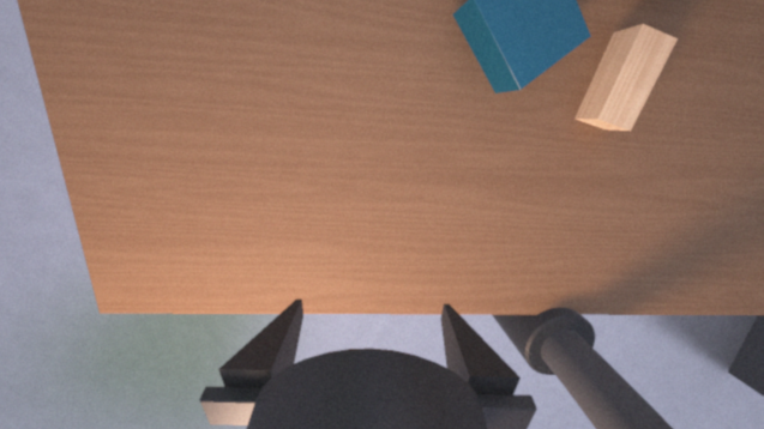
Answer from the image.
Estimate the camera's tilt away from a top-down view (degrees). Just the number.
17
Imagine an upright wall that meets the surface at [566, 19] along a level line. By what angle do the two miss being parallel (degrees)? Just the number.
90
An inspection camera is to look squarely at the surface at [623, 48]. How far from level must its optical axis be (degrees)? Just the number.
0
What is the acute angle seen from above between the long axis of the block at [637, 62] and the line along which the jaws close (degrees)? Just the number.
76
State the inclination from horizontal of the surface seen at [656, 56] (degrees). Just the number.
0
